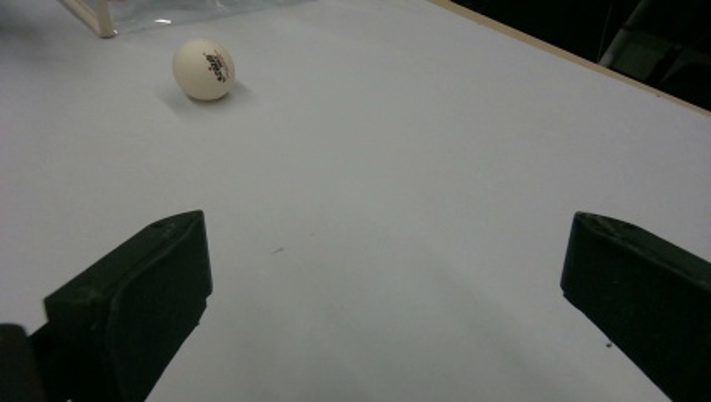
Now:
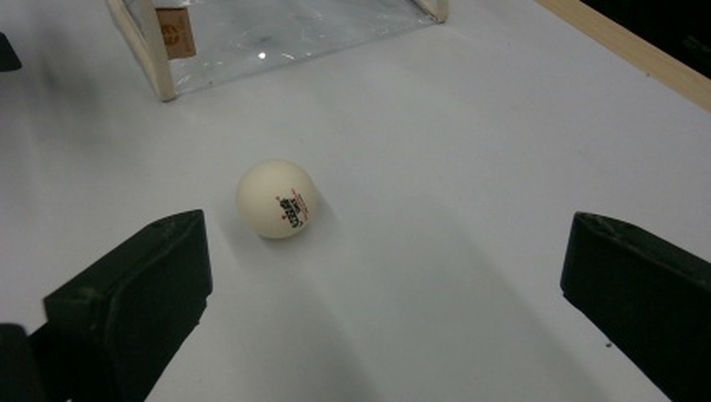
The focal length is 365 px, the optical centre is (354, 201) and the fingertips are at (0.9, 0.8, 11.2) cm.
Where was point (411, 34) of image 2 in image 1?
[305, 4]
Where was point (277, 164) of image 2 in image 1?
[202, 40]
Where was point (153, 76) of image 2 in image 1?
[92, 20]
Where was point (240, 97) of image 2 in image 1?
[171, 38]
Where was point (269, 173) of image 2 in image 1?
[196, 43]
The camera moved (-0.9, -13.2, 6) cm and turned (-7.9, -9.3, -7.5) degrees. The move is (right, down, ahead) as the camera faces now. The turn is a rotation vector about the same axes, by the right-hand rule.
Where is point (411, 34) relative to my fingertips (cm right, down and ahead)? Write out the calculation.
Match in image 1: (305, 4)
Lens distortion: small
Without the rotation = (305, 4) rotated by (7.9, 9.3, 7.5) degrees = (395, -67)
Parallax in y = -67 − 34 = -101 px
Pixels from centre = -67 − 201 = -268 px
Depth = (focal length × move down − pixels from centre × move ahead) / parallax = (365 × (-13.2) − (-268) × 6) / (-101) = (-4818 − (-1608)) / (-101) = -3210 / (-101) = 31.8 cm
Right of the camera ≈ 5.1 cm
Down from the camera ≈ -14.7 cm
From the fingertips = (right, down, depth) − fingertips = (5.1, -14.7, 31.8) − (0.9, 0.8, 11.2) = (4.2, -15.5, 20.6) cm
Between the fingers? no
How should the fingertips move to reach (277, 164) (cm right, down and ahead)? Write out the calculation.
Match in image 1: (202, 40)
Lens distortion: small
Without the rotation = (202, 40) rotated by (7.9, 9.3, 7.5) degrees = (285, -30)
Parallax in y = -30 − 164 = -194 px
Pixels from centre = -30 − 201 = -231 px
Depth = (focal length × move down − pixels from centre × move ahead) / parallax = (365 × (-13.2) − (-231) × 6) / (-194) = (-4818 − (-1386)) / (-194) = -3432 / (-194) = 17.7 cm
Right of the camera = (x − centre x) × depth / focal length = (277 − 354) × 17.7 / 365 = -3.7 cm
Down from the camera = (y − centre y) × depth / focal length = (164 − 201) × 17.7 / 365 = -1.8 cm
From the fingertips = (right, down, depth) − fingertips = (-3.7, -1.8, 17.7) − (0.9, 0.8, 11.2) = (-4.6, -2.6, 6.5) cm
Between the fingers? no
